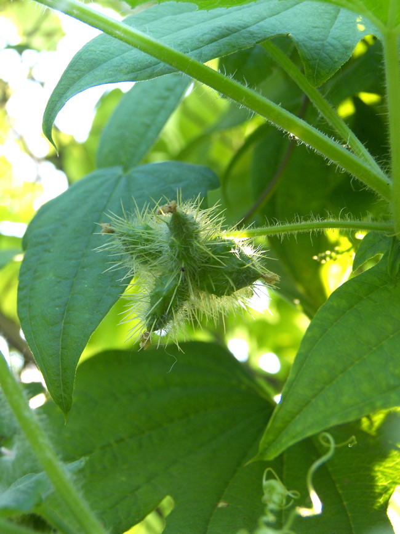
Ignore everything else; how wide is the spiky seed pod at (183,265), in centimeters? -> 2.7 centimeters.
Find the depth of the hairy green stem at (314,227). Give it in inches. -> 5.1 inches.
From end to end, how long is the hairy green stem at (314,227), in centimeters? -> 2.7 centimeters.
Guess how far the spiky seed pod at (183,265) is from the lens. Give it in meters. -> 0.126 meters.
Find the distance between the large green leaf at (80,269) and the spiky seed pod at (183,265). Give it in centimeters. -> 2.6 centimeters.
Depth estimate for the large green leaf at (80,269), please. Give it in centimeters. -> 14.4 centimeters.
